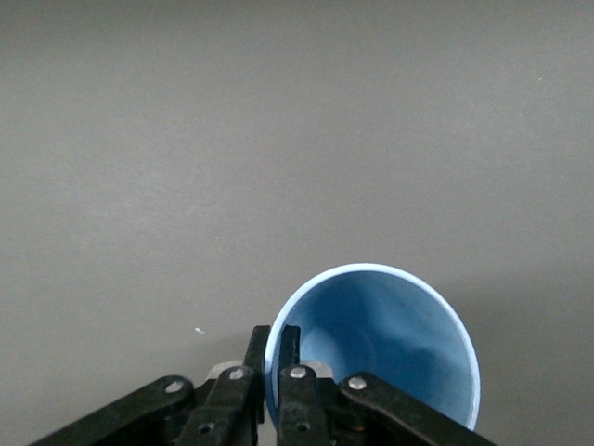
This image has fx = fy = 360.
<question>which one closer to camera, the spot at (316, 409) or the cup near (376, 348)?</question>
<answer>the spot at (316, 409)</answer>
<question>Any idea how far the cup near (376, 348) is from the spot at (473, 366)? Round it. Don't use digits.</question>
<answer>seven centimetres</answer>
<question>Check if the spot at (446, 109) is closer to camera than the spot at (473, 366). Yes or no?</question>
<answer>no</answer>
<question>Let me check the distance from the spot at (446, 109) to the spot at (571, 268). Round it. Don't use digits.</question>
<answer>seventeen centimetres</answer>
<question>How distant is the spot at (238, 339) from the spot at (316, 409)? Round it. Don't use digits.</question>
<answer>twenty-two centimetres</answer>
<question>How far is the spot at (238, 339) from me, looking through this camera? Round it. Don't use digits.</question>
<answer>thirty centimetres</answer>
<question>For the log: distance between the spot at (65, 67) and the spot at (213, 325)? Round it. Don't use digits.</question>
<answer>twenty-seven centimetres</answer>
